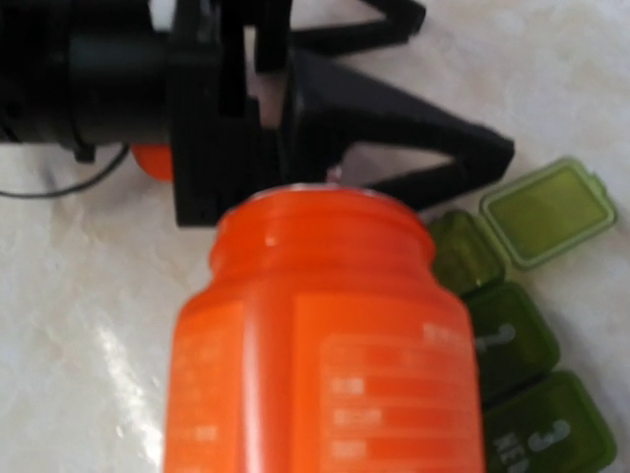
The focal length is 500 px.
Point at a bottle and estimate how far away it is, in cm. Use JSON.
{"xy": [325, 350], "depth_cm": 6.0}
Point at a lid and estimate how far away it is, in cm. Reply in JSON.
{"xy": [517, 345], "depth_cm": 12.9}
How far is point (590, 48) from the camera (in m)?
0.203
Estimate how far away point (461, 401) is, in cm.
6.7
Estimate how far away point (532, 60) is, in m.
0.206
